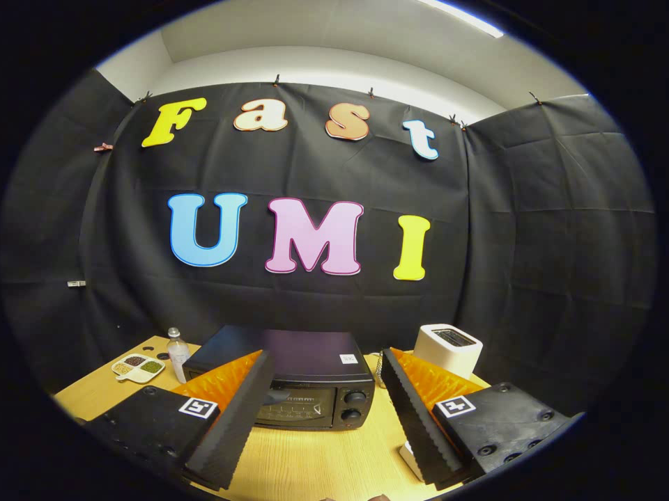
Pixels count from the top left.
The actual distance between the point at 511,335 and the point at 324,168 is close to 1233 millimetres.
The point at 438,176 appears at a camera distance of 1011 millimetres.
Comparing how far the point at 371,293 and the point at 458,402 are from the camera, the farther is the point at 371,293.
